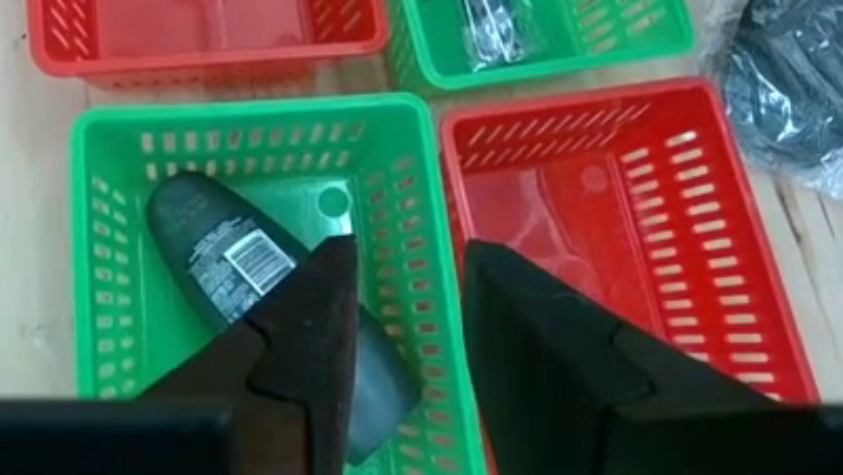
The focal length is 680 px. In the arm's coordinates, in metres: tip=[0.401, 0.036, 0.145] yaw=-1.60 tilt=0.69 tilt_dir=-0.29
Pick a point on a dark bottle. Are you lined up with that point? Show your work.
Dark bottle: at (223, 257)
Where the gripper would land if lowered straight down: (288, 314)
Offset right in the image: about -0.026 m
Offset up in the image: about 0.016 m
Image right, in the arm's axes = (cos(yaw), sin(yaw)) = (cos(-1.60), sin(-1.60)) = (-0.029, -1.000)
Image up, in the arm's axes = (-sin(yaw), cos(yaw)) = (1.000, -0.029)
Move = offset right * image right + offset up * image up = -0.026 * (-0.029, -1.000) + 0.016 * (1.000, -0.029) = (0.017, 0.026) m
New position = tip + move = (0.401, 0.036) + (0.017, 0.026) = (0.418, 0.062) m
Distance to move = sqrt(0.017^2 + 0.026^2) = 0.031 m
Lined up (within 0.02 m)? 0.031 >= 0.02, so no
